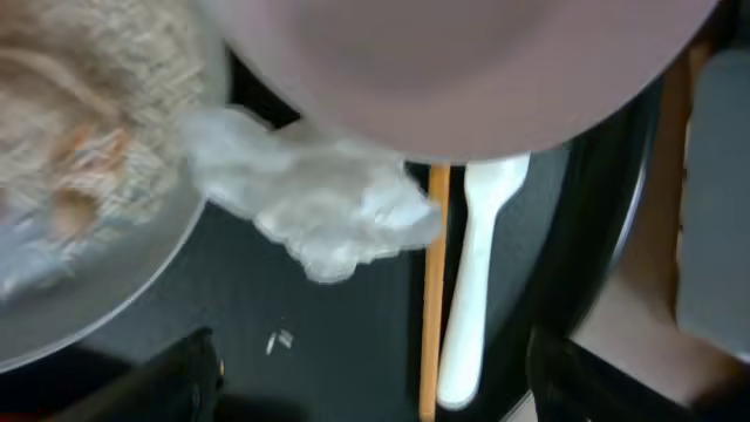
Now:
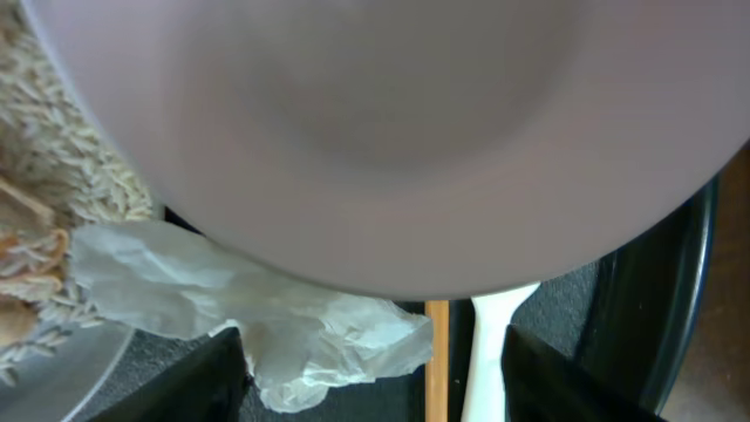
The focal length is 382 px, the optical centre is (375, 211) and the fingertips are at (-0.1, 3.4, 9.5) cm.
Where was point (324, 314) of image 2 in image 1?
[361, 200]
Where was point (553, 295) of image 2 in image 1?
[529, 200]
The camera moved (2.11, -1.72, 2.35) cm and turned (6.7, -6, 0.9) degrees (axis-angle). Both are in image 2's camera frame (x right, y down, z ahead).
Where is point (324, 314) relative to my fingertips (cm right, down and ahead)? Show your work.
Match in image 1: (361, 200)
Lens distortion: small
With the camera's turn undone = (361, 200) rotated by (-6.7, 6, -0.9) degrees = (401, 245)
Shift in x = 401 - 324 = 77 px
Pixels from centre = 401 - 375 = 26 px
Depth = (focal length * move right - pixels from centre * move ahead) / shift = (382 * 2.11 - 26 * 2.35) / 77 = (806.02 - 61.1) / 77 = 744.92 / 77 = 9.7 cm
Right of the camera = (x - centre x) * depth / focal length = (324 - 375) * 9.7 / 382 = -1.3 cm
Down from the camera = (y - centre y) * depth / focal length = (314 - 211) * 9.7 / 382 = 2.6 cm
From the fingertips = (right, down, depth) - fingertips = (-1.3, 2.6, 9.7) - (-0.1, 3.4, 9.5) = (-1.2, -0.8, 0.2) cm
Would the fingertips close on that exact spot? yes
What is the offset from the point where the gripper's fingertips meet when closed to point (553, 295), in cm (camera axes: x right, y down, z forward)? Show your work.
Match in image 1: (529, 200)
Lens distortion: small
With the camera's turn undone = (529, 200) rotated by (-6.7, 6, -0.9) degrees = (579, 242)
Shift in y = 242 - 295 = -53 px
Pixels from centre = 242 - 211 = 31 px
Depth = (focal length * move down - pixels from centre * move ahead) / shift = (382 * (-1.72) - 31 * 2.35) / (-53) = (-657.04 - 72.85) / (-53) = -729.89 / (-53) = 13.8 cm
Right of the camera = (x - centre x) * depth / focal length = (553 - 375) * 13.8 / 382 = 6.4 cm
Down from the camera = (y - centre y) * depth / focal length = (295 - 211) * 13.8 / 382 = 3.0 cm
From the fingertips = (right, down, depth) - fingertips = (6.4, 3.0, 13.8) - (-0.1, 3.4, 9.5) = (6.5, -0.4, 4.3) cm
Would the fingertips close on that exact spot? no
